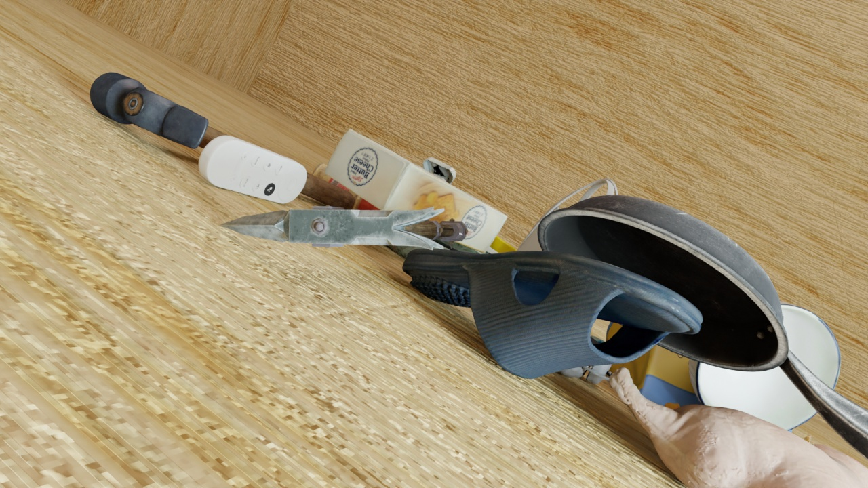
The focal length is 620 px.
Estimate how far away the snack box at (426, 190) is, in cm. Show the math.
Edges: (333, 153), (503, 226)
Actual size ≈ 21.1 cm
Apparent size = √((503 - 333)² + (226 - 153)²) = 185 px
Distance = focal length × actual size / apparent size = 620 × 21.1 / 185 = 70.7 cm
